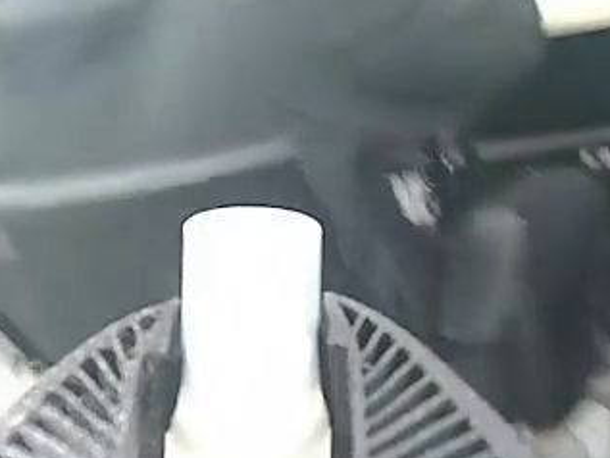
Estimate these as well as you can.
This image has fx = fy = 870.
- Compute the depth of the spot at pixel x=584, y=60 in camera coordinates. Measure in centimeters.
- 154.5 cm.
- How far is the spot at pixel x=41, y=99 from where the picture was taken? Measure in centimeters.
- 71.9 cm.
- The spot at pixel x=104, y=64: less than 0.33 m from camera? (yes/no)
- No.
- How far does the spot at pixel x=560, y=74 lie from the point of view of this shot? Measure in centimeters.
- 155.3 cm.
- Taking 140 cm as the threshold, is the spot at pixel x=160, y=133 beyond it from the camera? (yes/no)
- No.
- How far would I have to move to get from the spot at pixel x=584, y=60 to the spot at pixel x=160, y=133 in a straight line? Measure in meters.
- 1.076 m.
